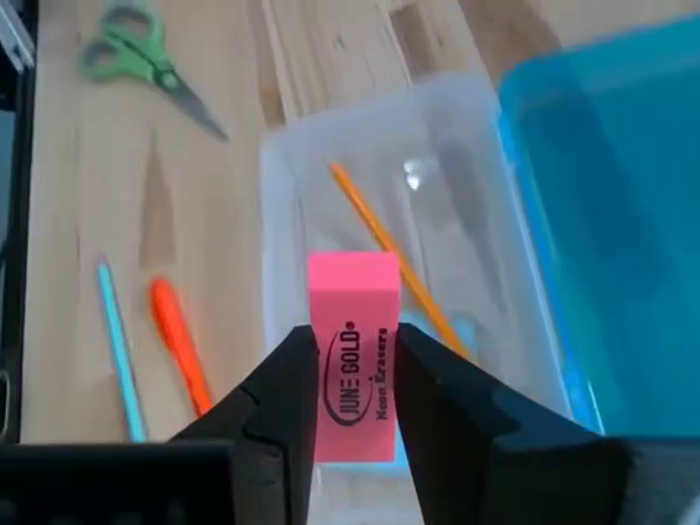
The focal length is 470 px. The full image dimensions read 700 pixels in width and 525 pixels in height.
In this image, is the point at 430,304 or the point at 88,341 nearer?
the point at 430,304

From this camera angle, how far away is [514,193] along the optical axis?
0.242 metres

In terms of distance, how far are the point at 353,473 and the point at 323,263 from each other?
0.606ft

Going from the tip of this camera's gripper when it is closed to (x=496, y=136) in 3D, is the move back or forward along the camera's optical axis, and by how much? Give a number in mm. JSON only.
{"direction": "forward", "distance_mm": 138}

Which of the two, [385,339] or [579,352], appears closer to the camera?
[385,339]

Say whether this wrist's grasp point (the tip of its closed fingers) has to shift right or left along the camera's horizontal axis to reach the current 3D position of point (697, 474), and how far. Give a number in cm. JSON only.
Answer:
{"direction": "right", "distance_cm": 2.4}

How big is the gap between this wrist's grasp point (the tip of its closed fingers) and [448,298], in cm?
16.2

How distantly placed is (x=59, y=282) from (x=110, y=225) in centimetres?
5.7

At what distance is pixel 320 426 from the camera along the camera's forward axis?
0.340 feet

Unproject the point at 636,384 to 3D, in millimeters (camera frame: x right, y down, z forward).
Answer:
(133, 57, 229)

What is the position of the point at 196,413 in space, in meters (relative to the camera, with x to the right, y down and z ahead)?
(-0.093, 0.091, 0.278)

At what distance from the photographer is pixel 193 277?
30.8 cm

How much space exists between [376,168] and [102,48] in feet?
0.952

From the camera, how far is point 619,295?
24.3cm

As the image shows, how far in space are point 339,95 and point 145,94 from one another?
0.555 ft

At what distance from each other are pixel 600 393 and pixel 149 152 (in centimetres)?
33.3

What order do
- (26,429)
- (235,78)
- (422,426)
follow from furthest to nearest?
(235,78)
(26,429)
(422,426)

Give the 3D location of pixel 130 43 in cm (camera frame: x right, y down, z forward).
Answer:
(-18.8, -18.9, 39.0)

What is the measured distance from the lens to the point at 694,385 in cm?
22.4

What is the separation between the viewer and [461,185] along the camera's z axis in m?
0.282

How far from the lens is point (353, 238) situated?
0.950 ft

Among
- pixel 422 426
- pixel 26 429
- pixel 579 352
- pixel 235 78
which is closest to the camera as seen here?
pixel 422 426

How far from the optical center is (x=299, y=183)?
31.1 cm

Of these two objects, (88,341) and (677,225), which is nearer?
(677,225)

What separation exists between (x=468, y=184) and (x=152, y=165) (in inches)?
9.09

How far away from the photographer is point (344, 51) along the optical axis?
1.105 ft

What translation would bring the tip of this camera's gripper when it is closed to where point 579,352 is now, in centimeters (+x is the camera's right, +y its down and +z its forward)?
(11.0, 2.5, 12.9)
